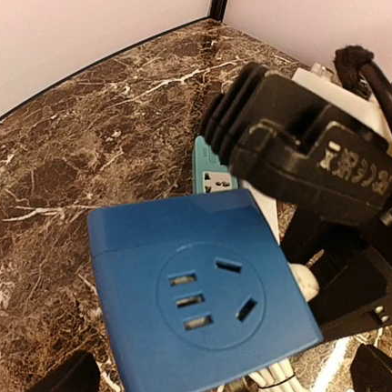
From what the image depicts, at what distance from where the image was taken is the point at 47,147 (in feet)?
1.310

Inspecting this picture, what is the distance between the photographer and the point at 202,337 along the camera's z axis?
0.073 meters

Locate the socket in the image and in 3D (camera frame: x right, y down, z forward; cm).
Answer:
(200, 304), at (0.1, 2.8, 7.9)

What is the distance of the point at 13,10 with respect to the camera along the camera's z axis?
1.148ft

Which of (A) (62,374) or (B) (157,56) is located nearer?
(A) (62,374)

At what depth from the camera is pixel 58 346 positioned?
0.262 m

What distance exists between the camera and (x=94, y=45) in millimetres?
525

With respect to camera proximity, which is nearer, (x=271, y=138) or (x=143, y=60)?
(x=271, y=138)

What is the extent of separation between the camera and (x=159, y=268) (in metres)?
0.083

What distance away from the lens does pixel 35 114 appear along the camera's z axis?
17.08 inches

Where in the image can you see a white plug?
(304, 282)

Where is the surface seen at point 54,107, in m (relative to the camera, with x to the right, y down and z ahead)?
(-0.223, -0.139, 0.446)

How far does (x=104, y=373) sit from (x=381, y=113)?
299 millimetres

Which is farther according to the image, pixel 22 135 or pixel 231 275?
pixel 22 135

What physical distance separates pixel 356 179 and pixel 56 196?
358 millimetres

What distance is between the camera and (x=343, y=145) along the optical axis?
0.061 metres

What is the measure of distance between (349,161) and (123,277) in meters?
0.063

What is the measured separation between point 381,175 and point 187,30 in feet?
2.252

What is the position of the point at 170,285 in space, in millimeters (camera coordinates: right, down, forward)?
(-7, 24, 81)
